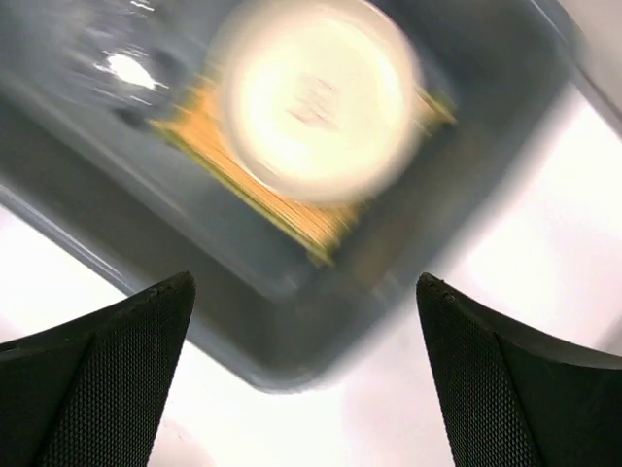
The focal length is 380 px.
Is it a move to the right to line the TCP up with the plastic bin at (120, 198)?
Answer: nope
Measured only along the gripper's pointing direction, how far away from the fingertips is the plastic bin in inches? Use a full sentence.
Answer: Along the tool axis, the plastic bin sits beyond the tool tip by 6.7 inches.
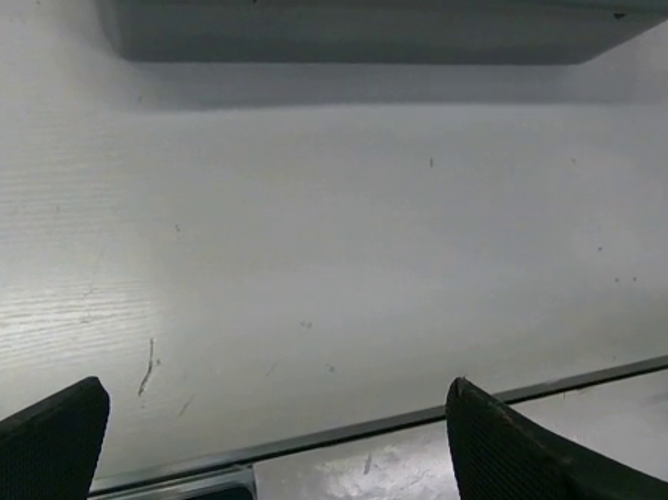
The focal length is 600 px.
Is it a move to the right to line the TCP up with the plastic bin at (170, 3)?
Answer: nope
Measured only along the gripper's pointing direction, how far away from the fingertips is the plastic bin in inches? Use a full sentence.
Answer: Along the tool axis, the plastic bin sits beyond the tool tip by 11.0 inches.
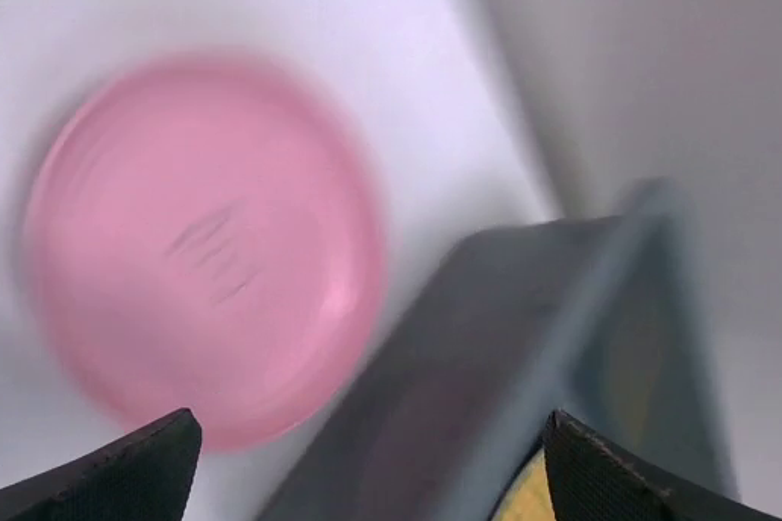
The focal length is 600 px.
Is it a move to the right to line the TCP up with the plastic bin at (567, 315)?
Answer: yep
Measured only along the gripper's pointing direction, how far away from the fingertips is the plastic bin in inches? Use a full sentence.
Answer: Along the tool axis, the plastic bin sits beyond the tool tip by 4.6 inches.
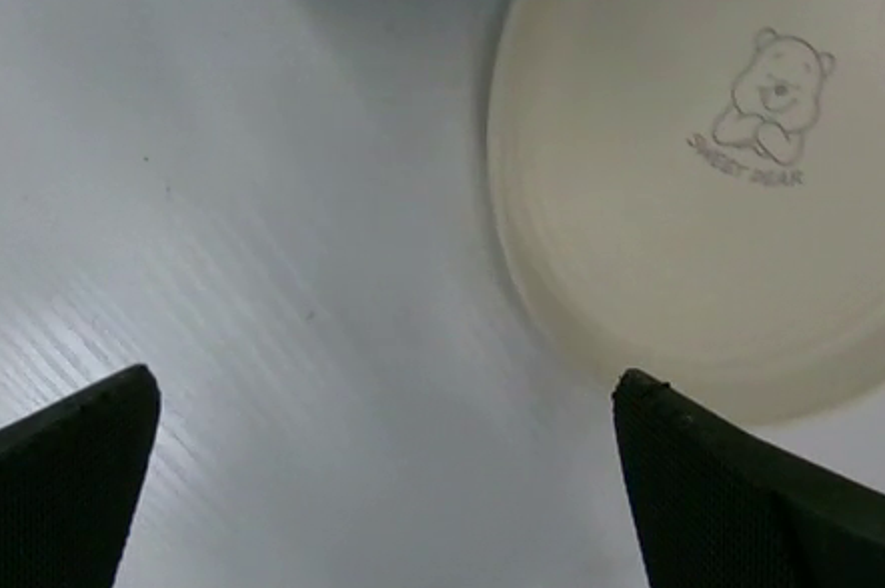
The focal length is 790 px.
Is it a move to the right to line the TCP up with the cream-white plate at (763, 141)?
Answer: yep
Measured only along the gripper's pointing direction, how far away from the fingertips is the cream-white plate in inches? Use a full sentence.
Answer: Along the tool axis, the cream-white plate sits beyond the tool tip by 4.5 inches.
